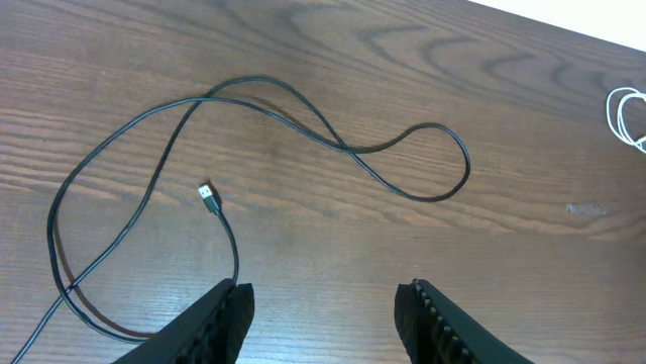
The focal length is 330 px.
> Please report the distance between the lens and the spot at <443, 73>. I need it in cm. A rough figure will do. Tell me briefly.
47 cm or so.
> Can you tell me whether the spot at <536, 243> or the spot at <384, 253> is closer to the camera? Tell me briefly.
The spot at <384, 253>, I think.
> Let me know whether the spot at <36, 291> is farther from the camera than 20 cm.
Yes
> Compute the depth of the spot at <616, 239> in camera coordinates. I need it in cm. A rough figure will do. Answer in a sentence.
The camera is 52 cm from the spot at <616, 239>.
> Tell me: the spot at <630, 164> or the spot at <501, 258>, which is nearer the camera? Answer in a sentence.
The spot at <501, 258> is closer to the camera.
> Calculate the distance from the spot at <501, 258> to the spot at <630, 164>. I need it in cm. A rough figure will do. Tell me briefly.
Around 32 cm.
